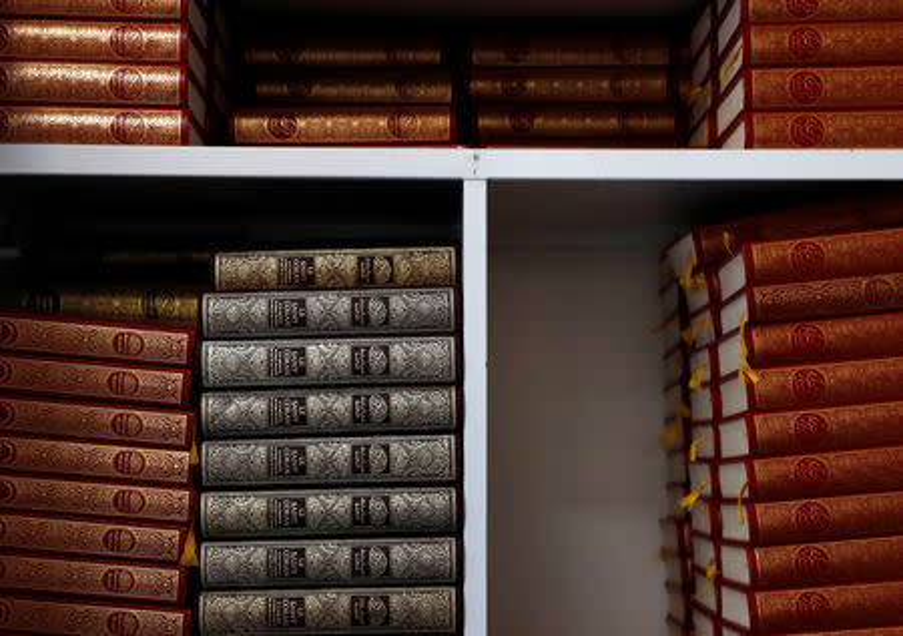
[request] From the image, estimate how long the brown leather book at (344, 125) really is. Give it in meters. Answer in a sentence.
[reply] My estimate is 0.23 m.
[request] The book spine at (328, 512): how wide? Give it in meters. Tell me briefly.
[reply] roughly 0.04 m
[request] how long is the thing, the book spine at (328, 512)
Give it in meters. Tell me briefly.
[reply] around 0.25 m
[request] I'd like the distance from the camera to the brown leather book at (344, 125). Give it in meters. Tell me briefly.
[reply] Depth: 1.46 m.
